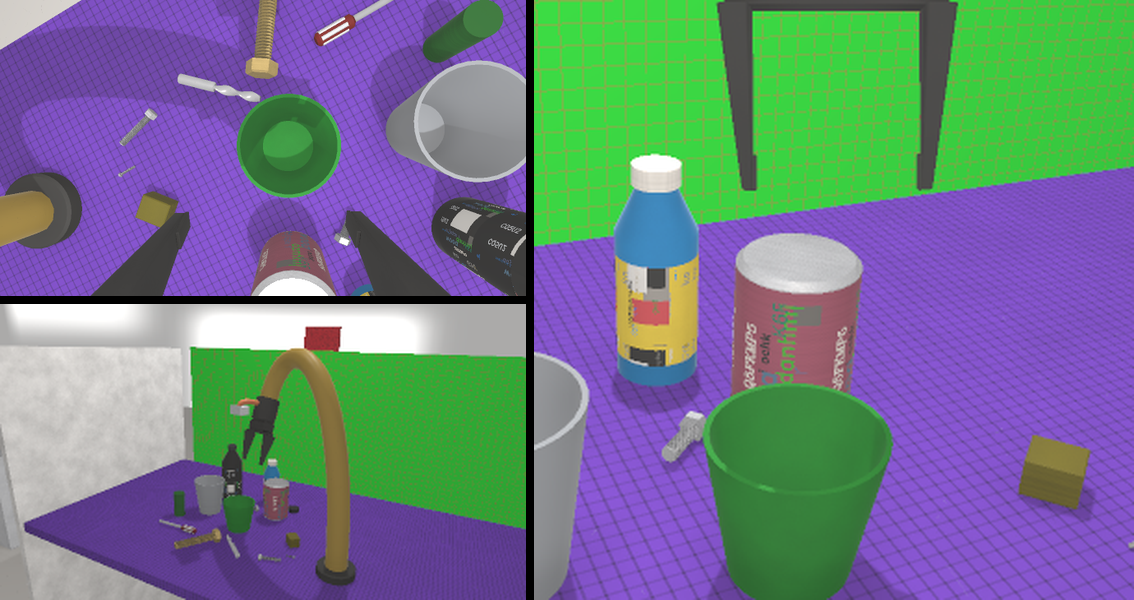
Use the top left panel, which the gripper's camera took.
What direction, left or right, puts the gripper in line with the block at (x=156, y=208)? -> For the block at (x=156, y=208), it's left.
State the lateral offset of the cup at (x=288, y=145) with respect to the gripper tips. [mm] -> That's 26 millimetres right.
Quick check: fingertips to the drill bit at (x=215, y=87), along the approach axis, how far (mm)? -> 209 millimetres from the fingertips.
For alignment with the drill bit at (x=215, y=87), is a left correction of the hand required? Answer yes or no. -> Yes
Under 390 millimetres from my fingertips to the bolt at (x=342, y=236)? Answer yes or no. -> Yes
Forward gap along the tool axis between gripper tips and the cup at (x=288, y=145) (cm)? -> The cup at (x=288, y=145): 18.7 centimetres.
